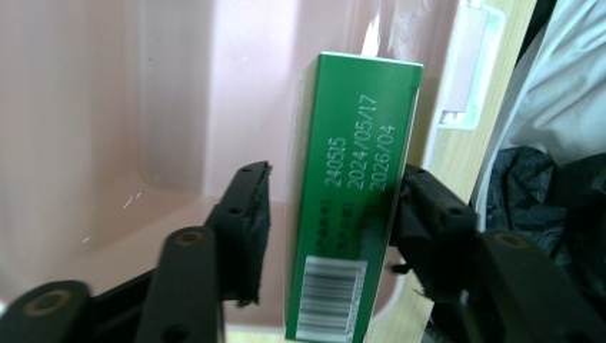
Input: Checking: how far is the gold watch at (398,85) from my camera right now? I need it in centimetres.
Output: I can't see the gold watch here.
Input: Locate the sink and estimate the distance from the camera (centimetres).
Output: I'd need a view that shows the sink, and this one doesn't.
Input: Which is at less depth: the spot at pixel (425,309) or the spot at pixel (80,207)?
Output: The spot at pixel (80,207) is in front.
